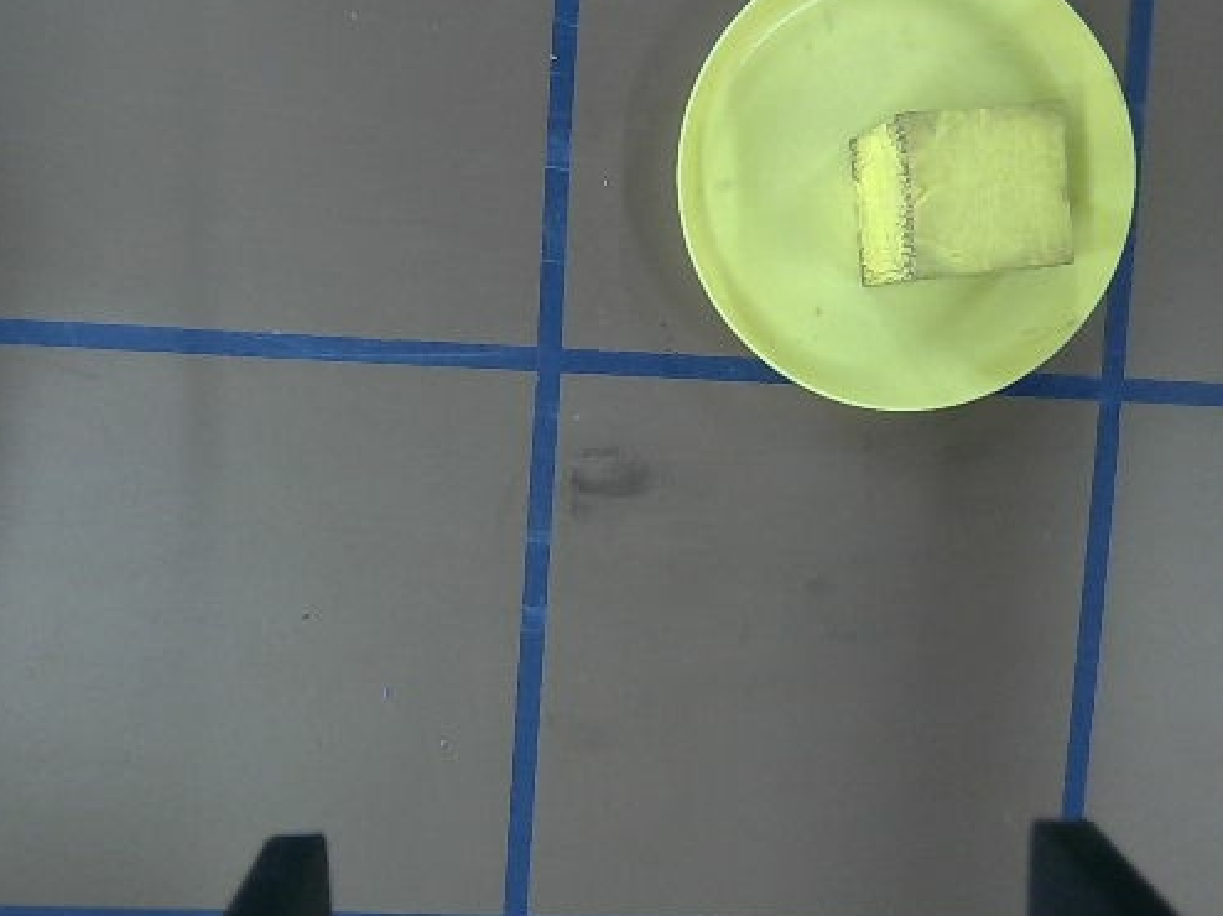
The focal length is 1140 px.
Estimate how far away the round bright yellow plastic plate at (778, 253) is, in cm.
45.8
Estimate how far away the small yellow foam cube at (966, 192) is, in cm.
42.4
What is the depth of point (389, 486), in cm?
46.4
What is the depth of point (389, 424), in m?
0.462
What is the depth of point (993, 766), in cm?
49.2
